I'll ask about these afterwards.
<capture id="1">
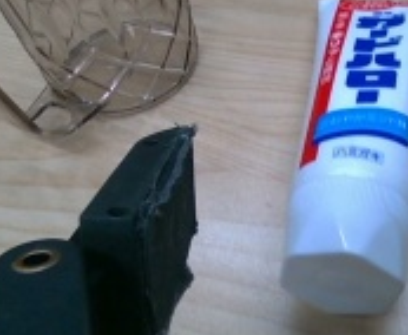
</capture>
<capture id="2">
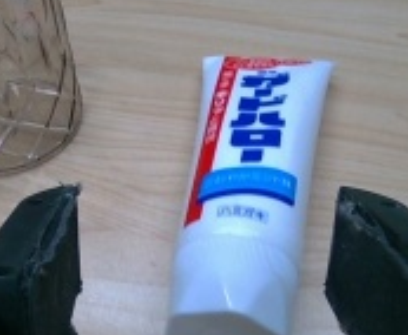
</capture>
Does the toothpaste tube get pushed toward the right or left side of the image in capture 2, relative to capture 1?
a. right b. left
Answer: b. left
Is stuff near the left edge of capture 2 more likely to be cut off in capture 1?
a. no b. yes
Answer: a. no
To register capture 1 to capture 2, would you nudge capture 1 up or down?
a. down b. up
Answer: a. down
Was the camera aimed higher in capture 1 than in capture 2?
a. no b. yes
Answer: a. no
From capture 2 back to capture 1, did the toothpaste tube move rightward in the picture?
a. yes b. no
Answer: a. yes
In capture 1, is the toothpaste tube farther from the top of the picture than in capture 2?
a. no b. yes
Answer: a. no
